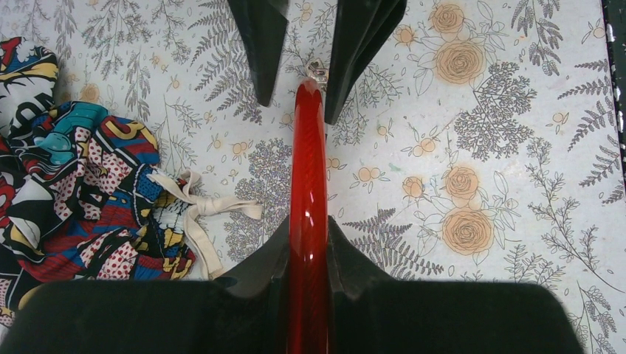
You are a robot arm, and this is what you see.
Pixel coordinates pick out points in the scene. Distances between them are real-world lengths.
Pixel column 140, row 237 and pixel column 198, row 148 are 11 cm apart.
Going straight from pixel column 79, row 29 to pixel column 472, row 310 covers 52 cm.
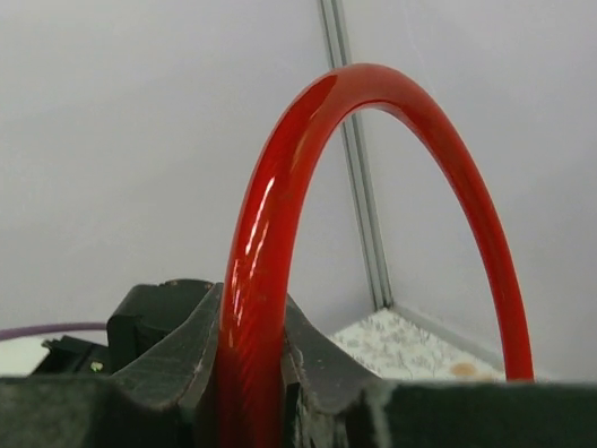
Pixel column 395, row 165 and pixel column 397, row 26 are 23 cm apart.
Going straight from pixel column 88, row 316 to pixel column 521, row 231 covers 66 cm.
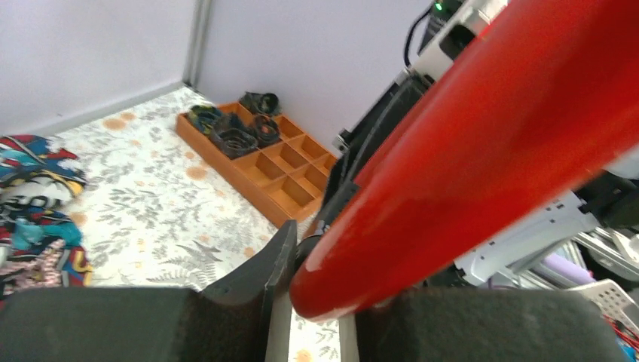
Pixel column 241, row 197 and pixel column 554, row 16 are 65 cm apart.
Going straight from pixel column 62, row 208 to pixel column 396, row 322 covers 61 cm.
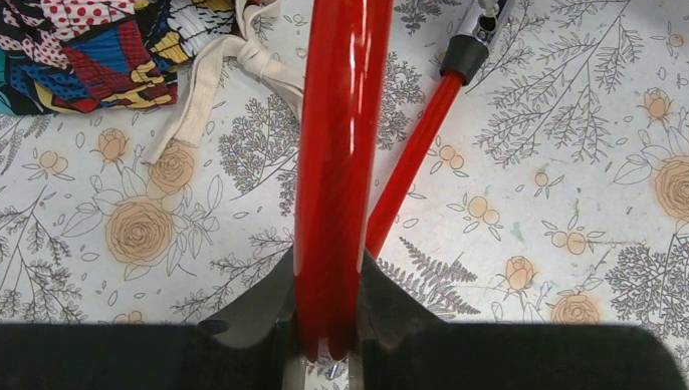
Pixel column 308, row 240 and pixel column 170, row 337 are 5 cm apart.
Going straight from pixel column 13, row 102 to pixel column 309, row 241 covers 25 cm.
